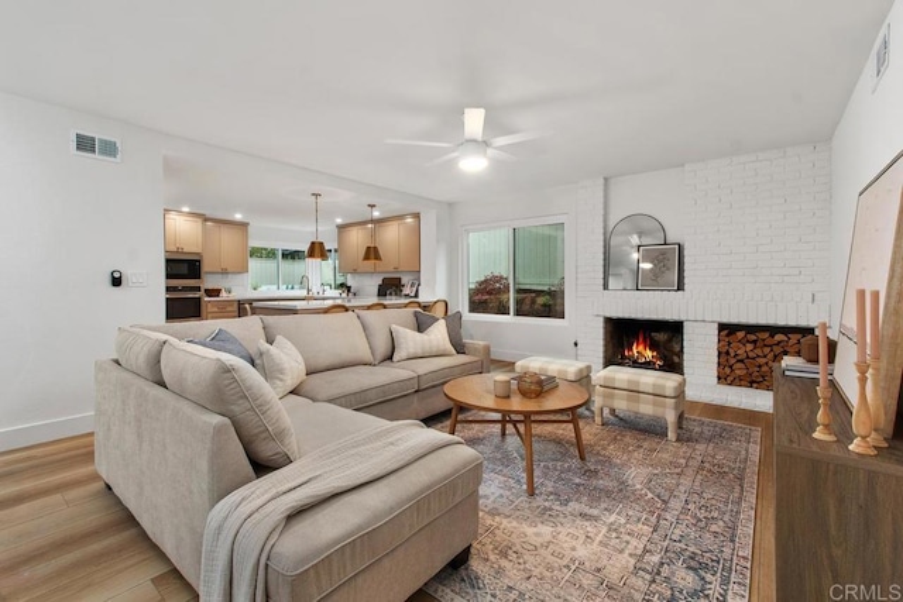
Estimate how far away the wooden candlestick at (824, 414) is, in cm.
131.9
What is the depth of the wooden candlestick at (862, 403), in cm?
118.2
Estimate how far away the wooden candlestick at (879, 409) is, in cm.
125.6
